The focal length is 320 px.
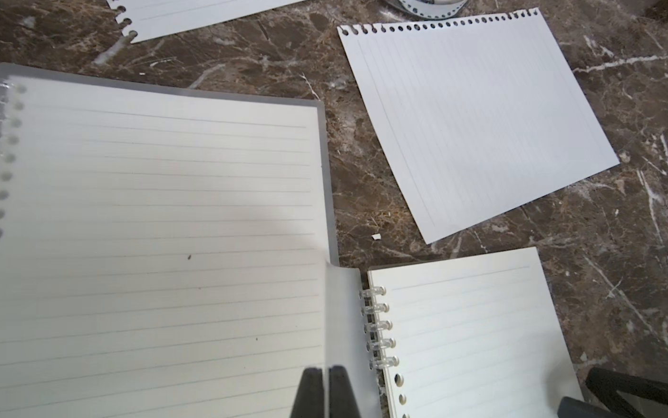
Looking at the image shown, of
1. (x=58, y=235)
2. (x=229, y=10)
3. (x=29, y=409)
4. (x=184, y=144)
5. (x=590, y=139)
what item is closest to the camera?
(x=29, y=409)

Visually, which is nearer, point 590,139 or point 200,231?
point 200,231

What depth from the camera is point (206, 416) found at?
0.527ft

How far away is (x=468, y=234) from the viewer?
248 millimetres

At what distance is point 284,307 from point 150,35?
0.191 metres

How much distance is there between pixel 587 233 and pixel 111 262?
35.9 centimetres

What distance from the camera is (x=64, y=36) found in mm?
192

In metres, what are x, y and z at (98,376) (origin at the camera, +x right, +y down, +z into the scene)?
(-0.114, 0.075, 0.150)

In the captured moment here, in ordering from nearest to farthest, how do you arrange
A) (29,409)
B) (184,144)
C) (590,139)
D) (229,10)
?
(29,409), (184,144), (229,10), (590,139)

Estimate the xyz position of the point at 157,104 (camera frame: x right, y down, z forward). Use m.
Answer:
(-0.110, -0.061, 0.193)

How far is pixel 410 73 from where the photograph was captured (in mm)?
274

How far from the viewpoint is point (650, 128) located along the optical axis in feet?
1.190

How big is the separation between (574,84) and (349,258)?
31.0 centimetres

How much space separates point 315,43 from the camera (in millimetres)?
251

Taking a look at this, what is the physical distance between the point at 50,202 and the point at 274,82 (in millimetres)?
151

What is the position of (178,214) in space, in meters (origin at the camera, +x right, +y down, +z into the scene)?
(-0.091, 0.003, 0.181)

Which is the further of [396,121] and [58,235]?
[396,121]

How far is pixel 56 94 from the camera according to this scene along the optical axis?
0.171m

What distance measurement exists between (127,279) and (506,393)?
0.794 feet

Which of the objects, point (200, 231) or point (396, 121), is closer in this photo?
point (200, 231)

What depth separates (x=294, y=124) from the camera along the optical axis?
0.219 metres

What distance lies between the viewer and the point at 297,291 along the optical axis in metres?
0.191

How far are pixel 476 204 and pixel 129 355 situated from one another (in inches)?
9.77
